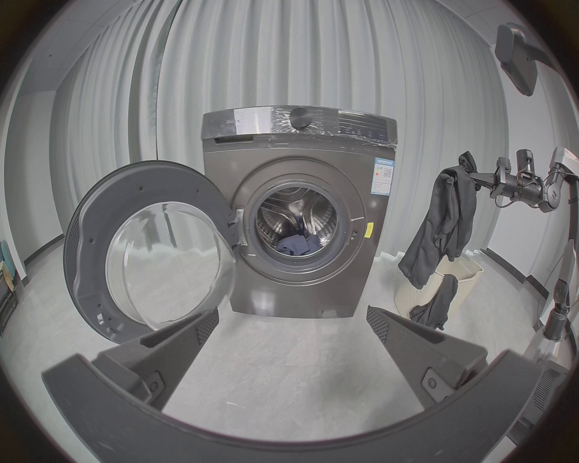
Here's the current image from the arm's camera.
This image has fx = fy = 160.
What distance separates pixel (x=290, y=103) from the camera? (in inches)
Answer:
31 inches.
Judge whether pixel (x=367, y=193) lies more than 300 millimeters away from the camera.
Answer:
Yep.
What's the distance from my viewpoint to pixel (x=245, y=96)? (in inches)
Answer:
29 inches.
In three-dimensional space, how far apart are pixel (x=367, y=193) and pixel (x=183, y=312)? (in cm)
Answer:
62 centimeters.
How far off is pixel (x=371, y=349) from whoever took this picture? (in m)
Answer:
0.52 meters.
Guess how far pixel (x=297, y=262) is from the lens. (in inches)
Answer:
23 inches.
